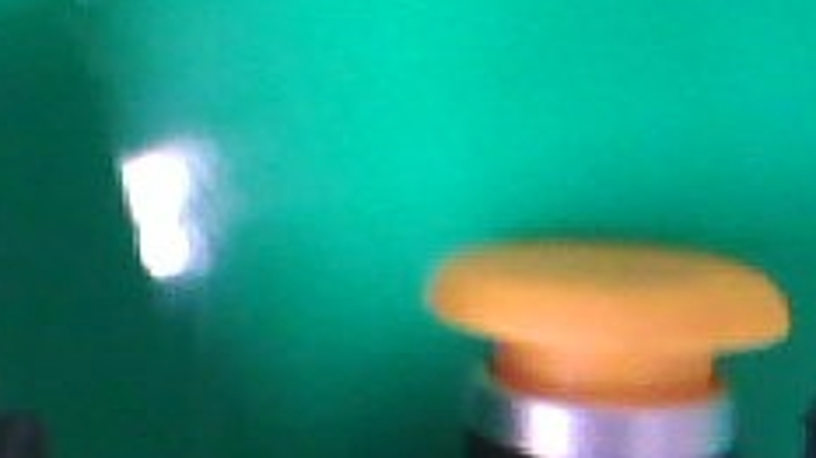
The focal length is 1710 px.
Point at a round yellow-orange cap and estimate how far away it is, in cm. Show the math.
Position in the image: (593, 319)
Opposite edges: (450, 323), (789, 323)
Size in pixels = 789 - 450 = 339 px
Physical size: about 3.4 cm
Depth = focal length * physical size / size in pixels = 1710 * 3.4 / 339 = 17.2 cm
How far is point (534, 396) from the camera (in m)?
0.169
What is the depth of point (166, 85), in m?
0.200
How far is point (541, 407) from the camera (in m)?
0.168
